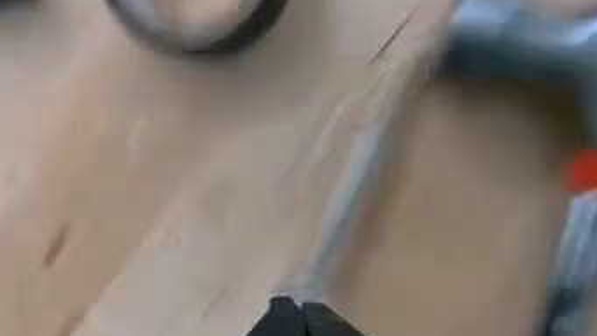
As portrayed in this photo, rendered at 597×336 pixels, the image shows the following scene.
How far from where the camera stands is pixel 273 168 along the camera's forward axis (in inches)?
5.24

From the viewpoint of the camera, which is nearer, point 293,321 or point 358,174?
point 293,321

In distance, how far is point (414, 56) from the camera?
0.419 feet

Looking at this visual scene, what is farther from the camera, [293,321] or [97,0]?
[97,0]

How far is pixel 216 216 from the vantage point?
0.446ft

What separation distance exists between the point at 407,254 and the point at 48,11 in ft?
0.343

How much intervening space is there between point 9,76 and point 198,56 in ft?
0.169

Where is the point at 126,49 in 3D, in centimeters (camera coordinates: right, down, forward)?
(-4.1, -2.8, 13.7)

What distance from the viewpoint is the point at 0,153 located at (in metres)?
0.143

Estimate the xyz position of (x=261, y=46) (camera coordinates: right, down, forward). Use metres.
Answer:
(-0.009, -0.027, 0.132)

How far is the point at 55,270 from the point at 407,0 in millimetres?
108

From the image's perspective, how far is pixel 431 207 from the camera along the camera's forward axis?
12.9 cm

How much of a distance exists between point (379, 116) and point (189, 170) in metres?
0.046

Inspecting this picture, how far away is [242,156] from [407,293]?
49mm

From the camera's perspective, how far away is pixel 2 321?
0.146m

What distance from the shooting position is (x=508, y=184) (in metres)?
0.126

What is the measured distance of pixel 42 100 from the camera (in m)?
0.141

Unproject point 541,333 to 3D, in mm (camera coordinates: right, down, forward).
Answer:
(52, 36, 124)

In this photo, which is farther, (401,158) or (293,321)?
(401,158)

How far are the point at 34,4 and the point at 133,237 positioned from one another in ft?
0.206

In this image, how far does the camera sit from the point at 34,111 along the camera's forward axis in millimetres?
141
